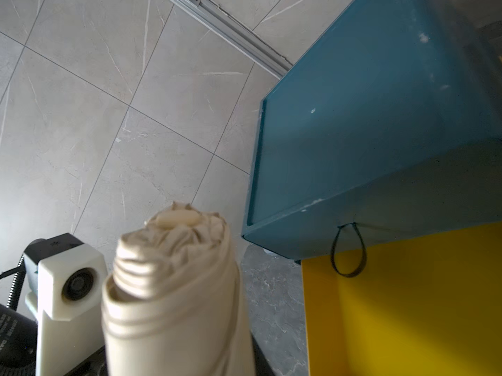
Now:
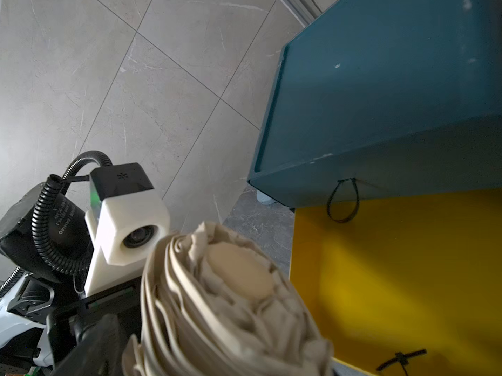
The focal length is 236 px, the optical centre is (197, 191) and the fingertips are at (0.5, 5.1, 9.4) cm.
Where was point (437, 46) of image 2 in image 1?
[406, 78]
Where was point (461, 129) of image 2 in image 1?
[456, 157]
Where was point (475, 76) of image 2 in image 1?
[453, 101]
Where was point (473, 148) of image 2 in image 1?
[478, 176]
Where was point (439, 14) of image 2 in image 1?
[399, 51]
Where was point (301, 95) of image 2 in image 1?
[285, 143]
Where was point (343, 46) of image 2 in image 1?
[315, 92]
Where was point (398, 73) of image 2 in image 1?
[374, 109]
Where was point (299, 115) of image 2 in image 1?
[284, 162]
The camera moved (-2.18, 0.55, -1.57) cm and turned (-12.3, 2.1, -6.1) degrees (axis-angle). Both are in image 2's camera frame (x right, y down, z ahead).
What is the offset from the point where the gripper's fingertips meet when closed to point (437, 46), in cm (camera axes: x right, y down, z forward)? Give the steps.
Same point in image 1: (406, 78)
Lens distortion: small
With the camera's turn undone = (406, 78) rotated by (12.3, -2.1, 6.1) degrees = (430, 39)
Disparity in x = 430 - 437 = -7 px, too small to triangulate
Depth ≈ 15.2 cm
Right of the camera ≈ 15.5 cm
Down from the camera ≈ -8.8 cm
From the fingertips = (right, down, depth) - fingertips = (15.5, -8.8, 15.2) - (0.5, 5.1, 9.4) = (15.0, -13.9, 5.8) cm
Would the fingertips close on that exact spot? no
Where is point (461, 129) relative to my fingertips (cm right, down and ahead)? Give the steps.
Same point in image 1: (456, 157)
Lens distortion: small
With the camera's turn undone = (456, 157) rotated by (12.3, -2.1, 6.1) degrees = (453, 134)
Disparity in x = 453 - 461 = -8 px, too small to triangulate
Depth ≈ 12.9 cm
Right of the camera ≈ 14.5 cm
Down from the camera ≈ -3.2 cm
From the fingertips = (right, down, depth) - fingertips = (14.5, -3.2, 12.9) - (0.5, 5.1, 9.4) = (14.0, -8.3, 3.5) cm
Would the fingertips close on that exact spot? no
